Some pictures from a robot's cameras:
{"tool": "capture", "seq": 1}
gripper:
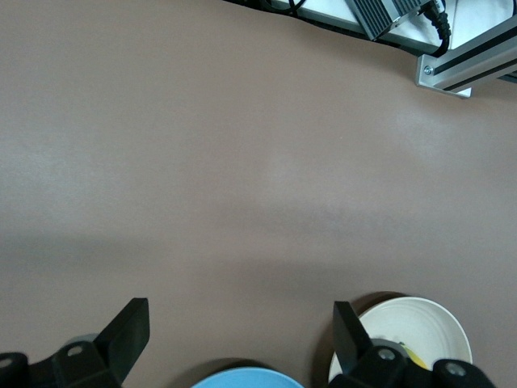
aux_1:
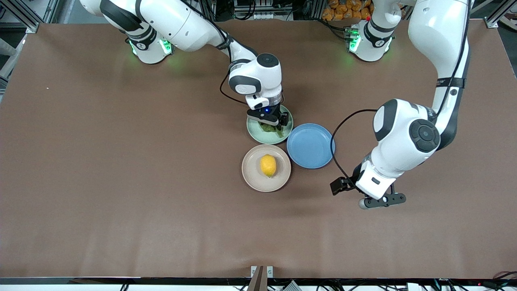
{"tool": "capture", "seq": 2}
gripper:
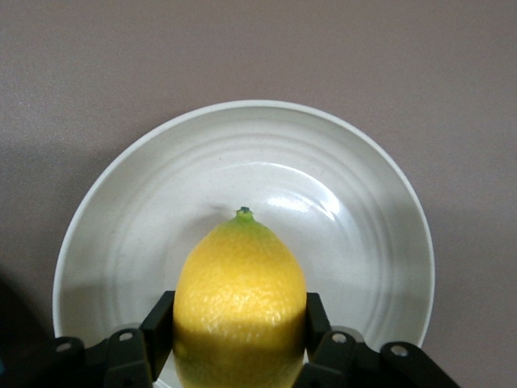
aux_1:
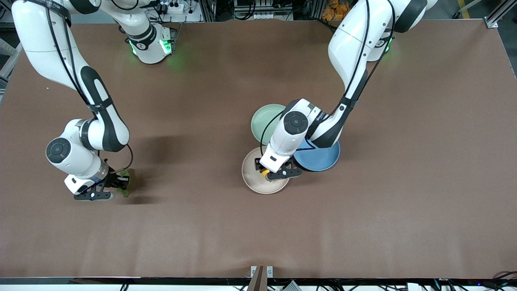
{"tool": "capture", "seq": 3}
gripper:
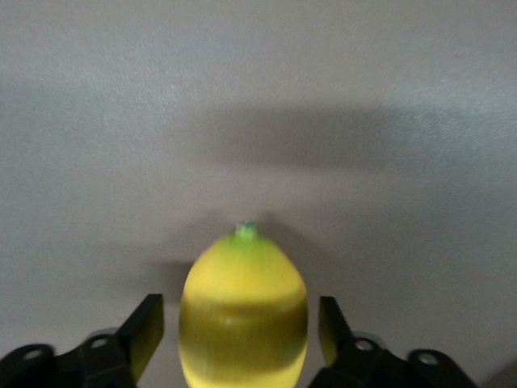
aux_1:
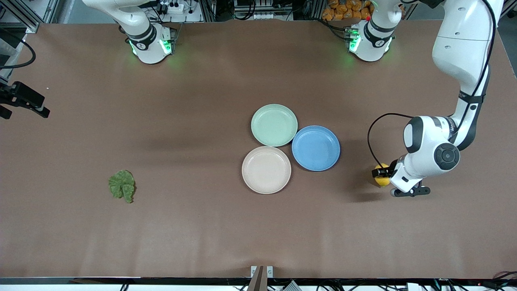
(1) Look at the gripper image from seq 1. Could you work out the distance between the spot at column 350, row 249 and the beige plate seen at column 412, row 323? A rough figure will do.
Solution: 13 cm.
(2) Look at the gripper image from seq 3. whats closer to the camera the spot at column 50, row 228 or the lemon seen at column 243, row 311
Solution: The lemon seen at column 243, row 311.
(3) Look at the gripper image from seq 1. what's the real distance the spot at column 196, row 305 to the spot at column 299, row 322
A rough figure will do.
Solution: 12 cm.
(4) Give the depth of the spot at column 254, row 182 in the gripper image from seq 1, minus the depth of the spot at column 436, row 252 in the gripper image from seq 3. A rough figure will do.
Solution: 19 cm.
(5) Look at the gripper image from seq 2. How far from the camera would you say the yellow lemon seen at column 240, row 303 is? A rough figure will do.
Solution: 12 cm.
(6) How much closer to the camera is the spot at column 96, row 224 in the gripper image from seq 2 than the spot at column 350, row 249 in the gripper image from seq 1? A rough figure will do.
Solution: 24 cm.
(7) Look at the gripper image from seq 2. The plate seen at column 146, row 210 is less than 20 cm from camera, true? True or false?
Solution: True.
